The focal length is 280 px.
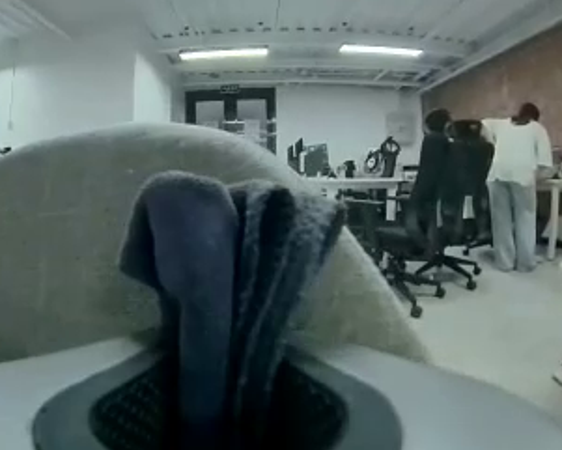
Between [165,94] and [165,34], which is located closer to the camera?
[165,34]

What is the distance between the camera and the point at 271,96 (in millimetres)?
4606

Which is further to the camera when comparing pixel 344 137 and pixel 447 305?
pixel 344 137

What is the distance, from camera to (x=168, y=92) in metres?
4.000

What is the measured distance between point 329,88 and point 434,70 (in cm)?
193.7

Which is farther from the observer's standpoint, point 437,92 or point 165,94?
point 437,92

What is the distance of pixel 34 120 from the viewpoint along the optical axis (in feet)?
8.567

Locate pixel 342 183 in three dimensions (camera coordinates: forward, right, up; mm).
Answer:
(2169, 479, 309)

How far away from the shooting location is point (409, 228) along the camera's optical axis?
5.459 feet

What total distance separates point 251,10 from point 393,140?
7.826ft

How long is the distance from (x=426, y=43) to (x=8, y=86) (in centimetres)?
629.6

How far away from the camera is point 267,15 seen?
121.97 inches

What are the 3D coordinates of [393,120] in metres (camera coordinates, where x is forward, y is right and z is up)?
(4.839, 2.077, 1.828)

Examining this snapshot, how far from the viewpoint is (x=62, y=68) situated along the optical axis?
2549mm

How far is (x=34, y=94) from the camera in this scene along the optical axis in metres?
2.550

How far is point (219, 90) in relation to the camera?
443.8 cm

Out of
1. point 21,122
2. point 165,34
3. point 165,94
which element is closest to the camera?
point 21,122

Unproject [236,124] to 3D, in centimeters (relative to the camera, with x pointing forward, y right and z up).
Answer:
(457.2, -73.8, 173.4)

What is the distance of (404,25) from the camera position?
3386mm

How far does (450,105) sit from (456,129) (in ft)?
11.504

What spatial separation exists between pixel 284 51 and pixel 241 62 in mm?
746

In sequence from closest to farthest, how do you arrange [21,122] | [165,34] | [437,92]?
[21,122] < [165,34] < [437,92]

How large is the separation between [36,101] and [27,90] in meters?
0.271
